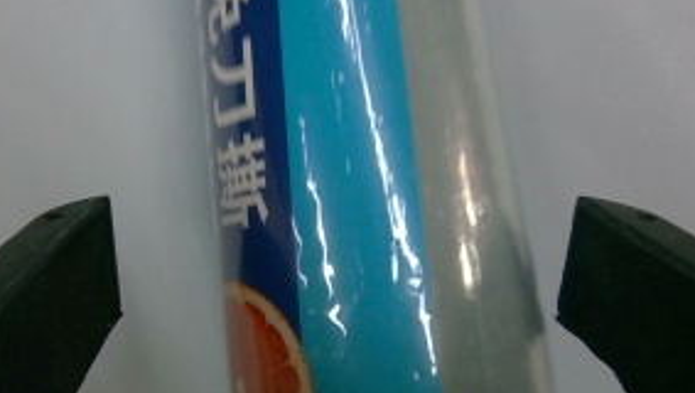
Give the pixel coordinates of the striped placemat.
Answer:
The camera can't see the striped placemat from here.
Depth estimate for the spot at pixel (8, 23), please.
Answer:
~0.129 m
Is it the spot at pixel (435, 391) or the spot at pixel (612, 23) that's farther from the camera?
Answer:
the spot at pixel (612, 23)
How much is the distance from the roll located at (352, 187) to the spot at pixel (413, 146)?
Answer:
~0.013 m
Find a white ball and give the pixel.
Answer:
I can't find the white ball in this picture.
